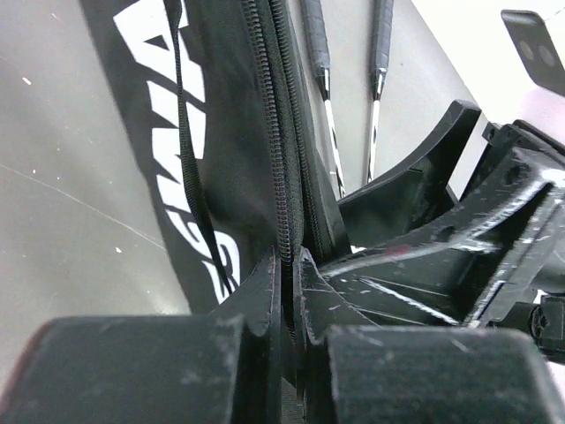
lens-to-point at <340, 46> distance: 49.1cm
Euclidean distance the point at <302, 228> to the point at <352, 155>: 36.0cm
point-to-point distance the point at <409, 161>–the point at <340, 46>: 35.4cm
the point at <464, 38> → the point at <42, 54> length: 62.8cm
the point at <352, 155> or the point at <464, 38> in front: The point at <352, 155>
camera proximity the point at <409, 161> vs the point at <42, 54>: The point at <409, 161>
